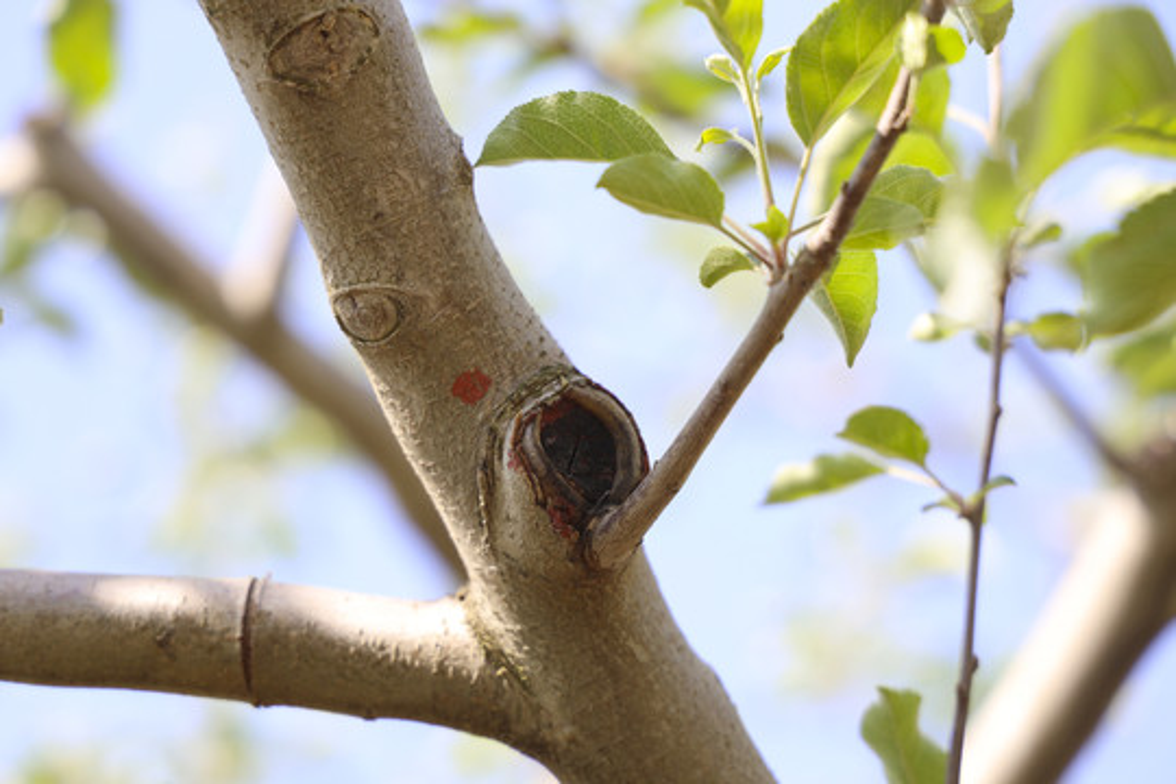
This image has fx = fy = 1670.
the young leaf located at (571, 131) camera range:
41.7 cm
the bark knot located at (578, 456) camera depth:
45.7 cm
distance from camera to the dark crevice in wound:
45.8 cm
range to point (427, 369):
44.7 cm
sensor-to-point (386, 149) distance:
42.9 cm
